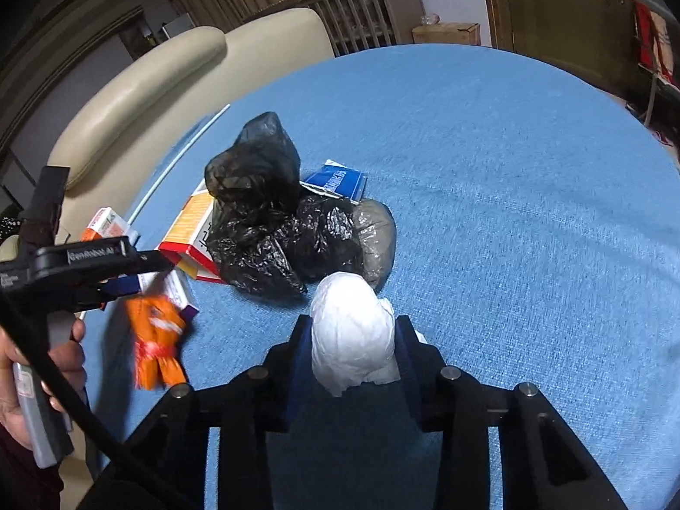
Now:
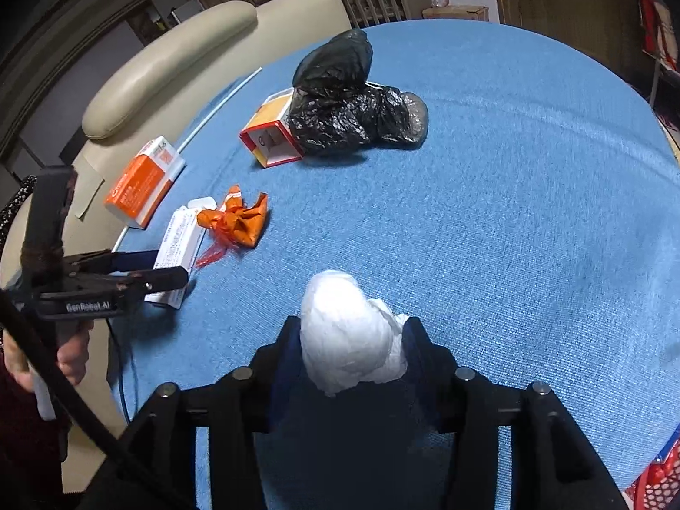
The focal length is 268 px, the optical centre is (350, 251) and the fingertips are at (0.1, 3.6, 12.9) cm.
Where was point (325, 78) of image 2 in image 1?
[242, 190]
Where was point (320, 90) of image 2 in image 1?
[239, 206]
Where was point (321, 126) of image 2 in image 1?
[242, 265]
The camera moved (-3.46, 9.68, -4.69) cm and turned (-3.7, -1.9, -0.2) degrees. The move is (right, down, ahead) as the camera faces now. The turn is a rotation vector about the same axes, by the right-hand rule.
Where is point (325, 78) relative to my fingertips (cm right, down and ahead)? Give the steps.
In image 1: (242, 190)
Lens distortion: too large to triangulate
Depth by eye ~ 18.1 cm
Right of the camera ~ -2.0 cm
Down from the camera ~ -13.8 cm
From the fingertips = (right, down, depth) - fingertips = (-2.0, -13.8, 18.1) - (0.1, 3.6, 12.9) = (-2.1, -17.4, 5.2) cm
Between the fingers? no
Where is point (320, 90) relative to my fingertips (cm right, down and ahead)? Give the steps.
In image 1: (239, 206)
Lens distortion: too large to triangulate
Depth by eye ~ 19.0 cm
Right of the camera ~ -2.4 cm
Down from the camera ~ -13.2 cm
From the fingertips = (right, down, depth) - fingertips = (-2.4, -13.2, 19.0) - (0.1, 3.6, 12.9) = (-2.5, -16.8, 6.1) cm
Between the fingers? no
